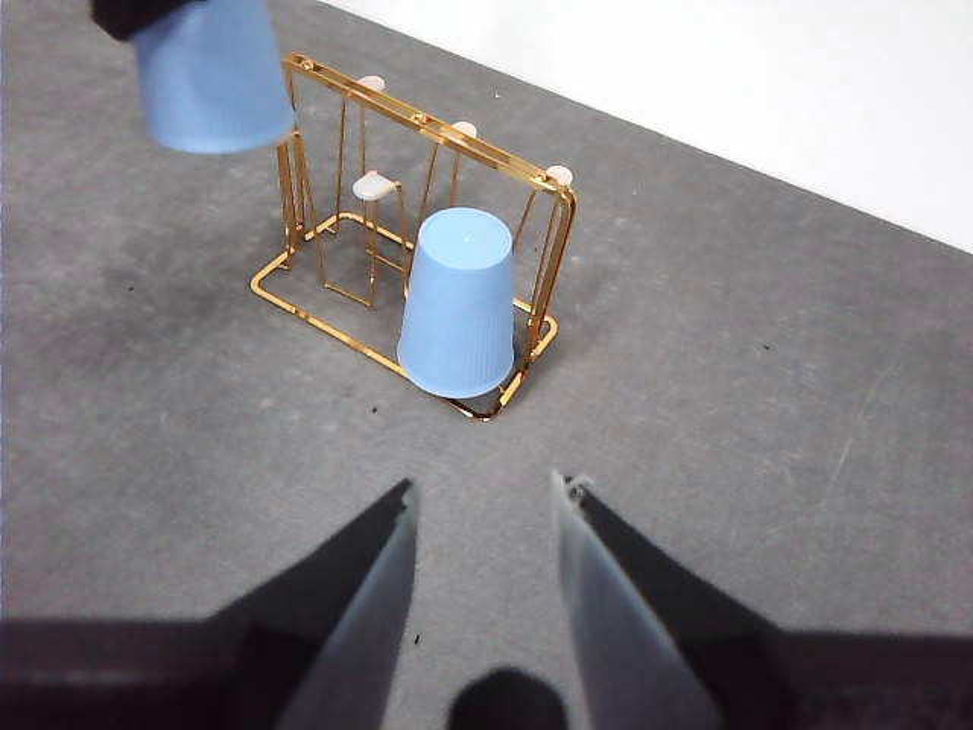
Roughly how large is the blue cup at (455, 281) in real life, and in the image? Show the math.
Physical size ~ 12.4 cm
Opposite edges: (455, 207), (455, 397)
Size in the image = 397 - 207 = 190 px
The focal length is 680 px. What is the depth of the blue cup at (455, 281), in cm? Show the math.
Depth = focal length * physical size / size in the image = 680 * 12.4 / 190 = 44.4 cm
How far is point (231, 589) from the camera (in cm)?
39.6
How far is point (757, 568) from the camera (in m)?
0.458
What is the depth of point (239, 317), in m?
0.525
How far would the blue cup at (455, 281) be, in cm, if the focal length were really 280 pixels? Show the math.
Depth = focal length * physical size / size in the image = 280 * 12.4 / 190 = 18.3 cm
